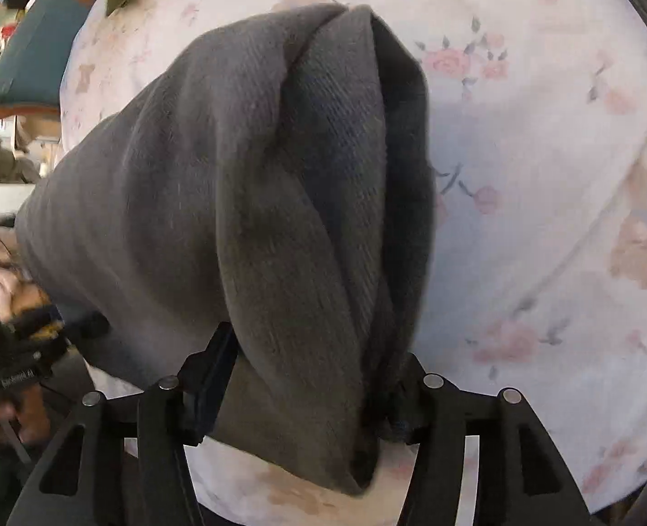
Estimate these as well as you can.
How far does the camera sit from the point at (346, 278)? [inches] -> 3.0 inches
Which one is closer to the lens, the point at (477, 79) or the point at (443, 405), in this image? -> The point at (443, 405)
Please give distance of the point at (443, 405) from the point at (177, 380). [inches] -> 3.1 inches
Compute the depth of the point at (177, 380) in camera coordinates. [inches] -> 2.9 inches
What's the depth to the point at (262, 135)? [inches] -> 2.6 inches
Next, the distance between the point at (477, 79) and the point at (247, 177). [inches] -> 4.7 inches
